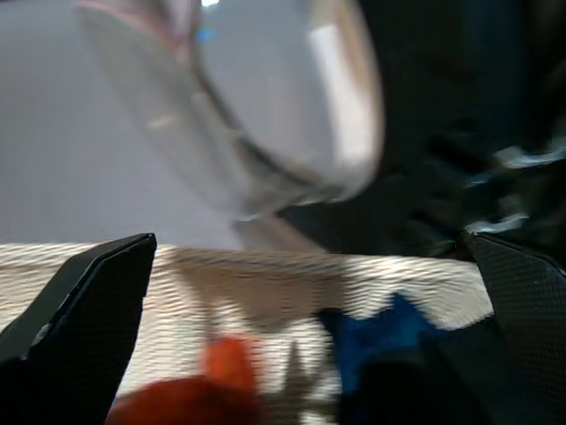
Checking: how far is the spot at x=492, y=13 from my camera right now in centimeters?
13.7 cm

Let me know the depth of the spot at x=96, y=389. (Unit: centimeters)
7.3 cm

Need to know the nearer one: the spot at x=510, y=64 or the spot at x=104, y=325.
the spot at x=104, y=325

